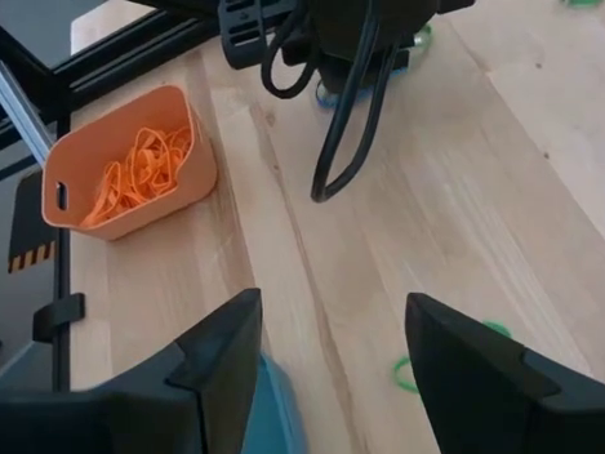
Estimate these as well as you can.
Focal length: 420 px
**Give the straight-line distance between the small orange plastic basket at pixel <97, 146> and the tool tip.
1. 21 cm
2. 38 cm**
2.

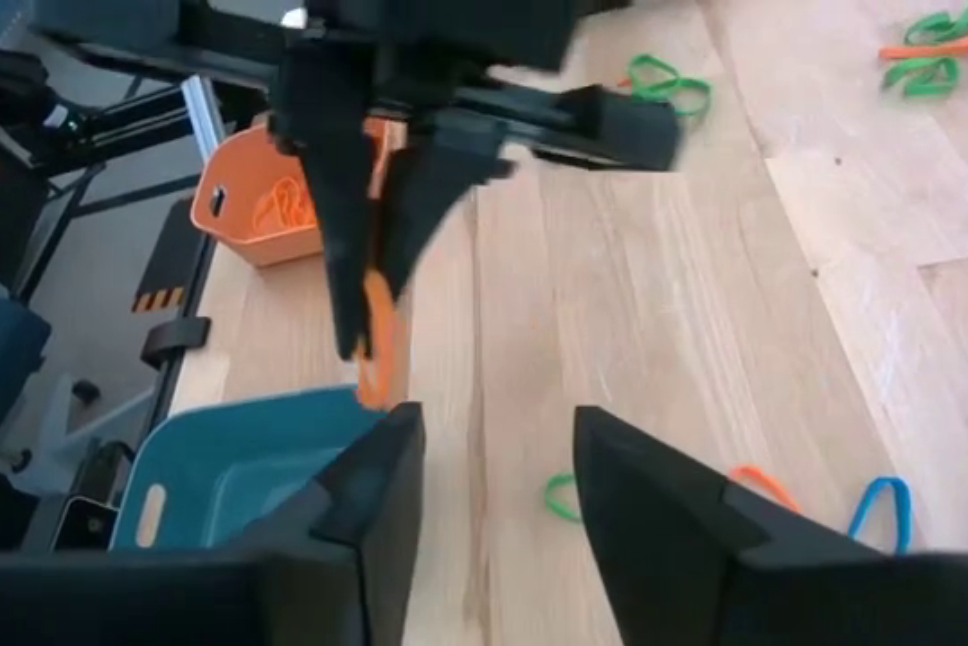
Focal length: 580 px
**Give the straight-line distance between the orange basket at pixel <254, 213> and the tool tip.
1. 11 cm
2. 82 cm
3. 42 cm
4. 22 cm**
3.

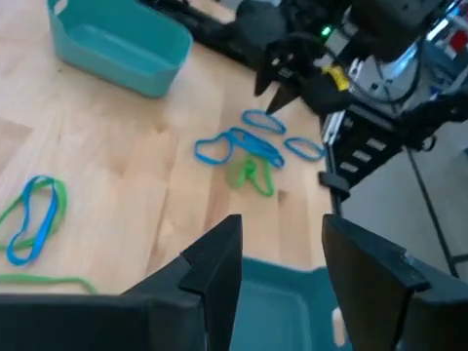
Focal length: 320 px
**Give the straight-line distance between the teal basket at pixel <117, 38> and the tool tip.
1. 28 cm
2. 66 cm
3. 43 cm
4. 100 cm**
3.

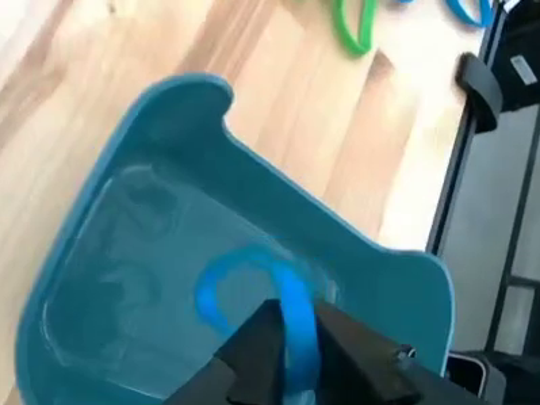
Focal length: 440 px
**Give the straight-line distance between the blue basket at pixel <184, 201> and the tool tip.
1. 5 cm
2. 9 cm
3. 15 cm**
2.

